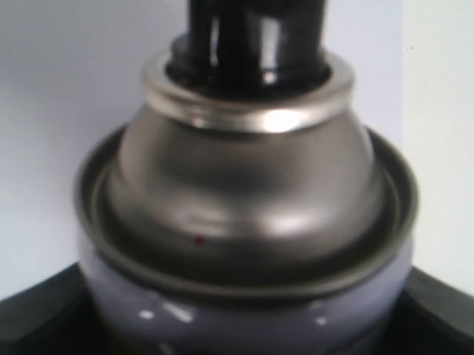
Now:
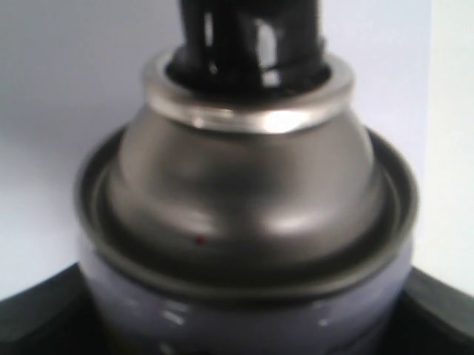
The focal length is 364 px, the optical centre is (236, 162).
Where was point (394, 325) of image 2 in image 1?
on the gripper
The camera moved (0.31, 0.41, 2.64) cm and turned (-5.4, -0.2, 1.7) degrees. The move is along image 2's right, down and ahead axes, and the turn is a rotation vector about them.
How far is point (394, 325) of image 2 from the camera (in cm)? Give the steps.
In image 1: it moves with the camera, so can't triangulate
Depth by eye ≈ 7.9 cm
